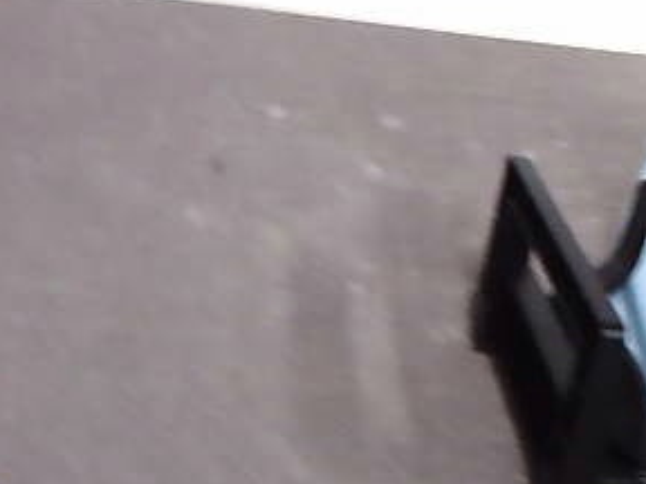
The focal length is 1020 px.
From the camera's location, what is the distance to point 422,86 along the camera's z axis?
0.649 meters

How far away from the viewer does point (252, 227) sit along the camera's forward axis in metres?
0.457

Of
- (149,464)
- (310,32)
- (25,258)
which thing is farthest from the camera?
(310,32)

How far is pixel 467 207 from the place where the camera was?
504mm

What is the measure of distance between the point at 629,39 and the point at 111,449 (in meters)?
0.598

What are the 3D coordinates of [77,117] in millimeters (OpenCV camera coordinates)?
(-118, -60, 538)

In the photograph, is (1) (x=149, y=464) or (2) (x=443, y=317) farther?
(2) (x=443, y=317)

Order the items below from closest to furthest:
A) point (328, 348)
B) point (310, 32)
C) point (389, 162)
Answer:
point (328, 348), point (389, 162), point (310, 32)

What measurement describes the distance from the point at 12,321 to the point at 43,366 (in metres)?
0.029

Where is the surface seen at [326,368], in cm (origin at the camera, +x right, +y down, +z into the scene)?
(0.1, 4.6, 36.9)

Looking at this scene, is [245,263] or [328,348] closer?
[328,348]

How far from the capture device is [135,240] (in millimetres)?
435

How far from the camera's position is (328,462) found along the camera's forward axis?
323 mm

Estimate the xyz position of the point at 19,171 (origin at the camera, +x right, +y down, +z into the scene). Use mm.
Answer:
(-129, -29, 477)

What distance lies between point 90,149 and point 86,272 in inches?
4.51

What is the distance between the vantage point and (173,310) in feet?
1.284

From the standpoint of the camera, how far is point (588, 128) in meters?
0.624

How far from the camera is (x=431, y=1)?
765mm

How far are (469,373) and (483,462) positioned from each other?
0.169 ft

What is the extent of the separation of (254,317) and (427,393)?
7.5 centimetres

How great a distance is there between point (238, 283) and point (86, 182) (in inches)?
3.98

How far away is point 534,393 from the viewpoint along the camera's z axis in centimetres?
32.4

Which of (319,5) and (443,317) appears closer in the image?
(443,317)
